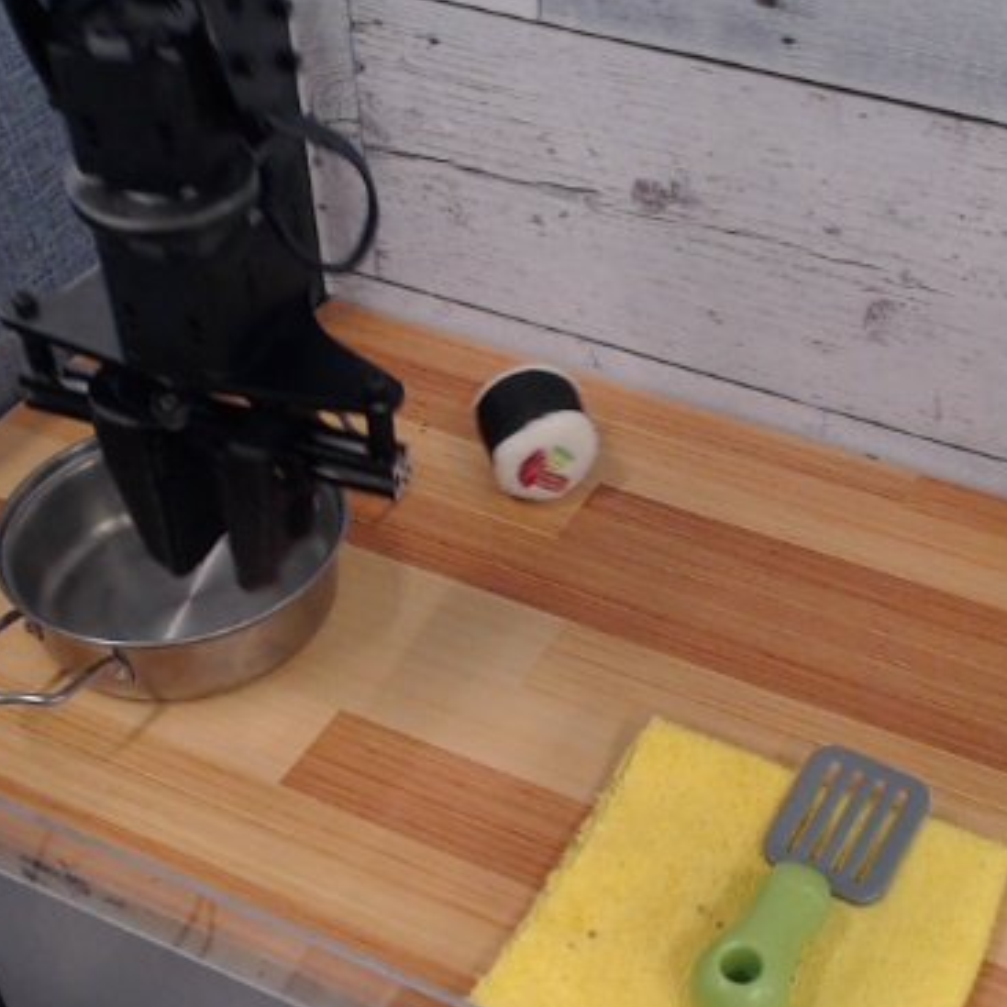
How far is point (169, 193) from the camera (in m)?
0.345
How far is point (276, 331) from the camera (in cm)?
38.9
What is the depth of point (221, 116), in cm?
34.4
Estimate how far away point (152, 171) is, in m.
0.342
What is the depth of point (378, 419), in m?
0.379
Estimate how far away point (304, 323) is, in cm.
39.4
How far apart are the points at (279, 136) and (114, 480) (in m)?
0.094
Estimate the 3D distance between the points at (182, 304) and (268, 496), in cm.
5.0
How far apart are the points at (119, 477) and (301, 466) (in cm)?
5.0
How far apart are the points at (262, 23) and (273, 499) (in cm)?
10.6
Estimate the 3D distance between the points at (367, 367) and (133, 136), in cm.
7.2
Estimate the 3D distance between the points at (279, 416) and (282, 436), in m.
0.004
